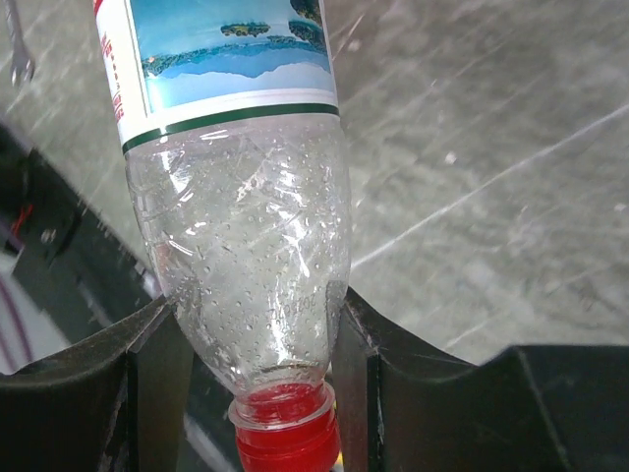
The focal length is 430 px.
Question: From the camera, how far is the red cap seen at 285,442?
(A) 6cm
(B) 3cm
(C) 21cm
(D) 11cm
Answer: D

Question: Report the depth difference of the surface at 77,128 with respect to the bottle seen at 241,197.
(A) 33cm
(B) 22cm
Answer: A

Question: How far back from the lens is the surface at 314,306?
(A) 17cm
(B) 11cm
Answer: B

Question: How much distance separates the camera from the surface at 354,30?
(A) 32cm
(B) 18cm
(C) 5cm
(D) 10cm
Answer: A

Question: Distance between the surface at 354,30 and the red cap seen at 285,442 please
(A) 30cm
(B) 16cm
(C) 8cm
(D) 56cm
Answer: A

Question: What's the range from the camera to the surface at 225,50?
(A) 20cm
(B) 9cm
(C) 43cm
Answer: B

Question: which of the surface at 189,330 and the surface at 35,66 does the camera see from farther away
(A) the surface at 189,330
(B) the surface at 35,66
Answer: B

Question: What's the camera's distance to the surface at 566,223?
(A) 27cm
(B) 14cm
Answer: A

